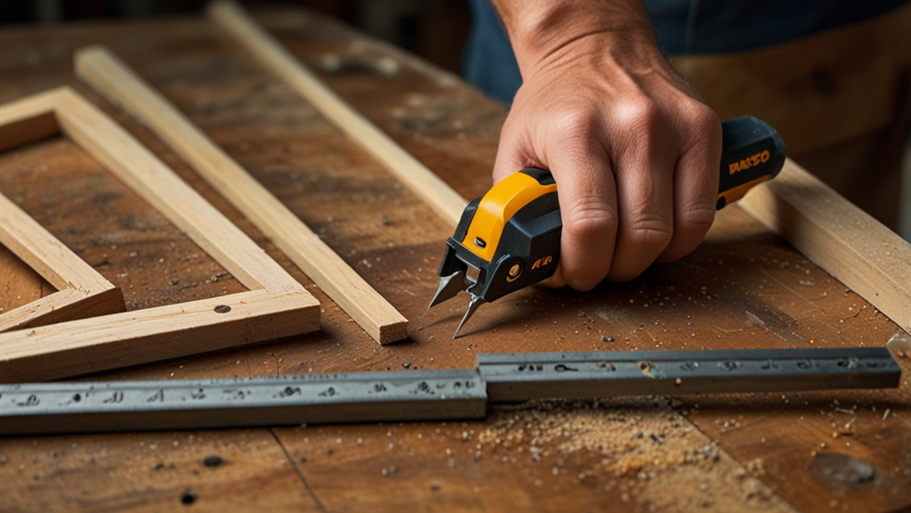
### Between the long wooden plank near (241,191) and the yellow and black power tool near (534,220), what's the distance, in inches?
Around 6.5 in.

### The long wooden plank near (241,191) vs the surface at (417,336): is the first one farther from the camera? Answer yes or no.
Yes.

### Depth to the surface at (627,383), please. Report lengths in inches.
Around 17.8 in.

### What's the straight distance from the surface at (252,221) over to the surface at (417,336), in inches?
Around 4.9 in.

